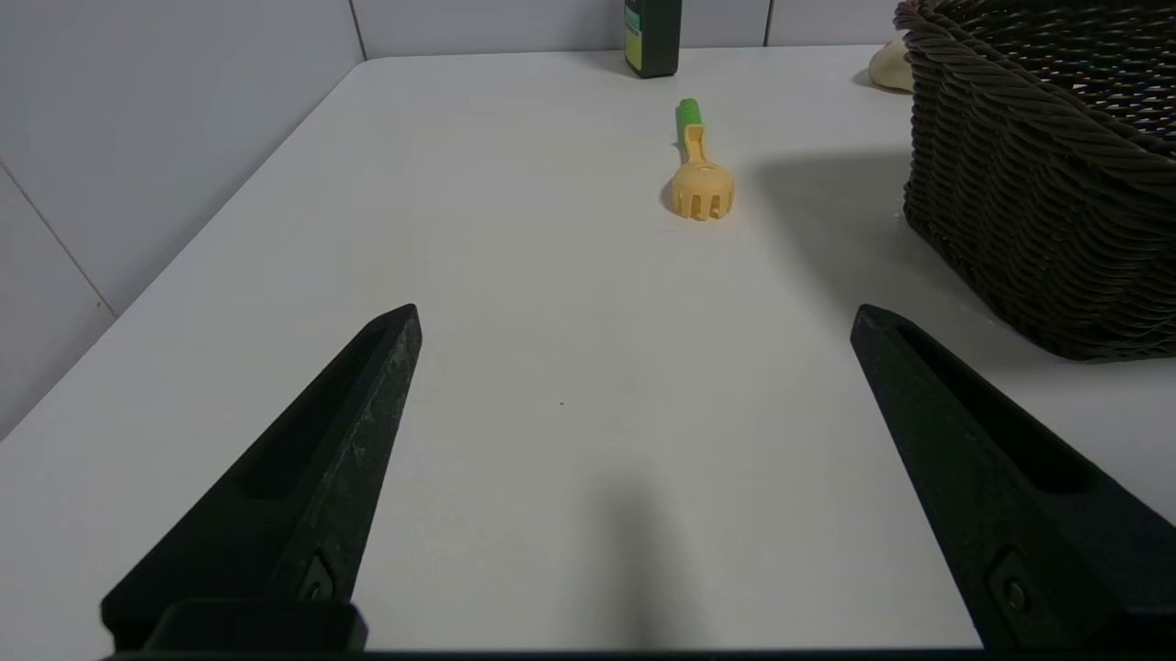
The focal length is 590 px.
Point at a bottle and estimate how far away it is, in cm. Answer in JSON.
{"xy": [643, 58], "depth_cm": 51.6}
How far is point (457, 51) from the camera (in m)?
0.599
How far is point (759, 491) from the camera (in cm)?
22.5
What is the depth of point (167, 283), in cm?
33.3
